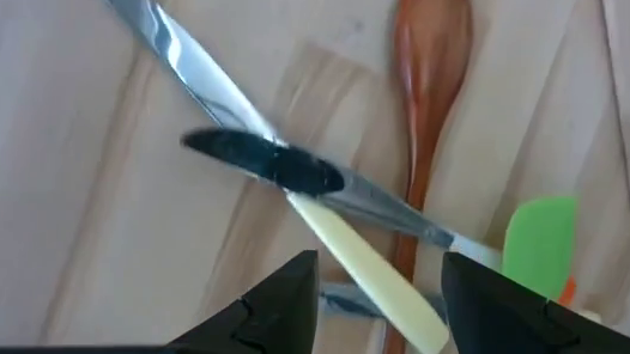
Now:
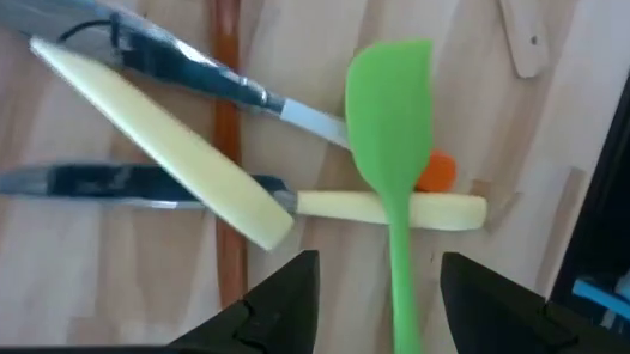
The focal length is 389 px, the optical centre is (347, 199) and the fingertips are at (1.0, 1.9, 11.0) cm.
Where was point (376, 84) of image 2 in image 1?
[532, 229]
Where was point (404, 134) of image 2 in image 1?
[549, 268]
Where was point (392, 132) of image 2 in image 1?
[539, 266]
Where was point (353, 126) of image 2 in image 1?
[508, 259]
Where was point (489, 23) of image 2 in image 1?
[614, 163]
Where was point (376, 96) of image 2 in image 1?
[531, 238]
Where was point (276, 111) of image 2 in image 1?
[447, 244]
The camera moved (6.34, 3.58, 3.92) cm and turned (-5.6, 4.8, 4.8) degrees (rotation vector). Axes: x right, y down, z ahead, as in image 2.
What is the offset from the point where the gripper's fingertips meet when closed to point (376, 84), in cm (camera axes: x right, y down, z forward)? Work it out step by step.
Match in image 1: (532, 229)
Lens distortion: small
Without the rotation = (532, 229) rotated by (5.6, -4.8, -4.8) degrees = (494, 177)
Parallax in x = 494 - 376 = 118 px
Pixels from centre = 494 - 347 = 147 px
Depth = (focal length * move right - pixels from centre * move ahead) / parallax = (389 * 6.34 - 147 * 3.92) / 118 = (2466.26 - 576.24) / 118 = 1890.02 / 118 = 16.0 cm
Right of the camera = (x - centre x) * depth / focal length = (376 - 347) * 16.0 / 389 = 1.2 cm
Down from the camera = (y - centre y) * depth / focal length = (84 - 199) * 16.0 / 389 = -4.7 cm
From the fingertips = (right, down, depth) - fingertips = (1.2, -4.7, 16.0) - (1.0, 1.9, 11.0) = (0.2, -6.6, 5.0) cm
Between the fingers? no
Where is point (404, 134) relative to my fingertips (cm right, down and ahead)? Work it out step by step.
Match in image 1: (549, 268)
Lens distortion: small
Without the rotation = (549, 268) rotated by (5.6, -4.8, -4.8) degrees = (511, 213)
Parallax in x = 511 - 404 = 107 px
Pixels from centre = 511 - 347 = 164 px
Depth = (focal length * move right - pixels from centre * move ahead) / parallax = (389 * 6.34 - 164 * 3.92) / 107 = (2466.26 - 642.88) / 107 = 1823.38 / 107 = 17.0 cm
Right of the camera = (x - centre x) * depth / focal length = (404 - 347) * 17.0 / 389 = 2.5 cm
Down from the camera = (y - centre y) * depth / focal length = (134 - 199) * 17.0 / 389 = -2.8 cm
From the fingertips = (right, down, depth) - fingertips = (2.5, -2.8, 17.0) - (1.0, 1.9, 11.0) = (1.5, -4.7, 6.0) cm
Between the fingers? no
